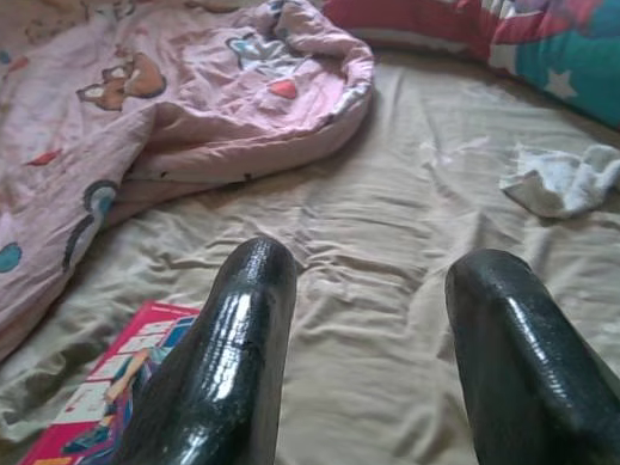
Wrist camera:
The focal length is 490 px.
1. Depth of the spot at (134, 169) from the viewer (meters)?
0.683
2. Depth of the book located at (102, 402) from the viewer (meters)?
0.457
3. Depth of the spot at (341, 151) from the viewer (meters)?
0.796
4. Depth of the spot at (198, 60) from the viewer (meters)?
0.990
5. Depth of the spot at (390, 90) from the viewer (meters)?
0.938
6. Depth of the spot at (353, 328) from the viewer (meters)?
0.522
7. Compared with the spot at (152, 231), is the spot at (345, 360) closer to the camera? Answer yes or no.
Yes.
